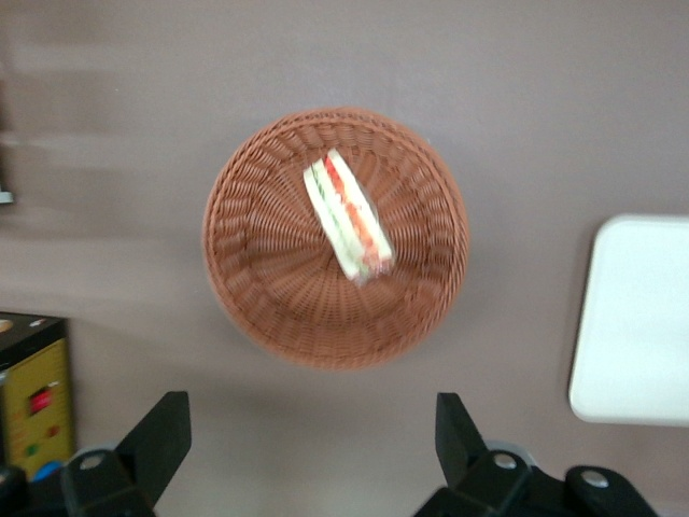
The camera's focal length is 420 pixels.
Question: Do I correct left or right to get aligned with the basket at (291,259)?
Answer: Left for the basket at (291,259).

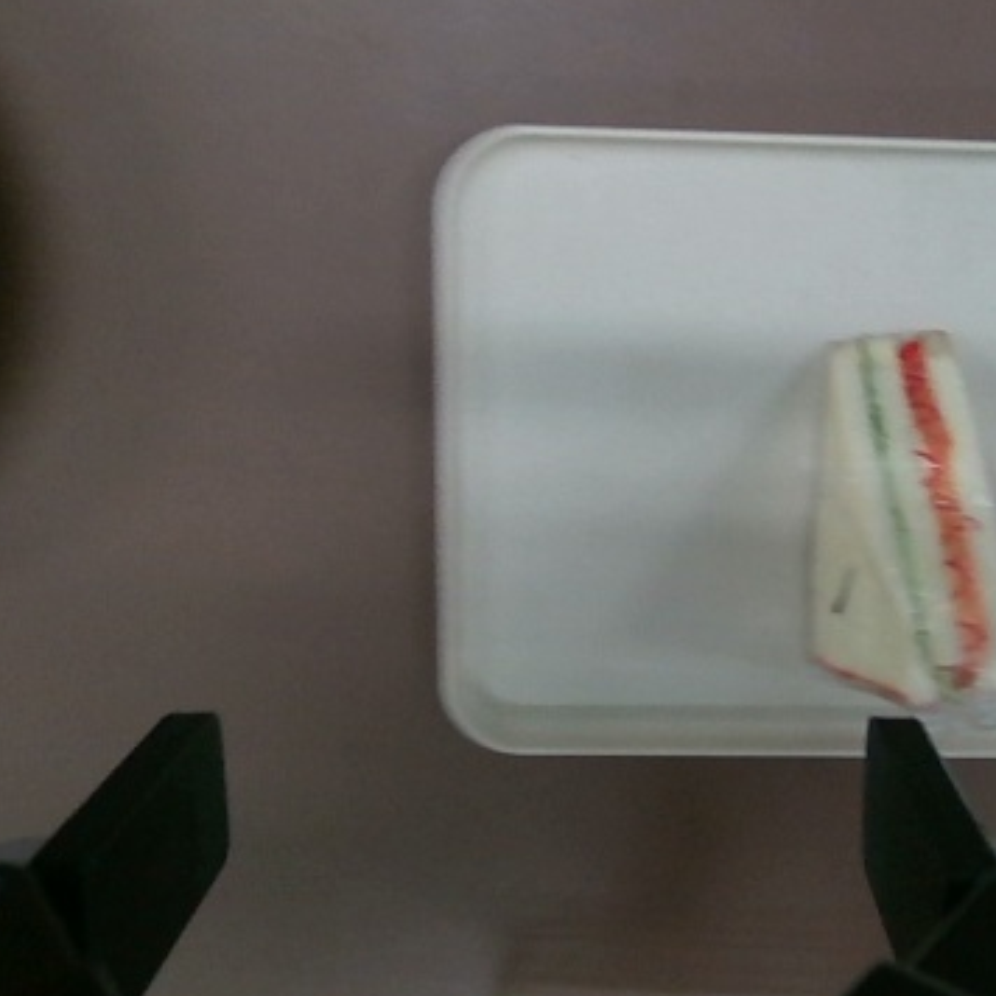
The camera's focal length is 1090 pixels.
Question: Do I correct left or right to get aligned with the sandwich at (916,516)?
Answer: Right for the sandwich at (916,516).

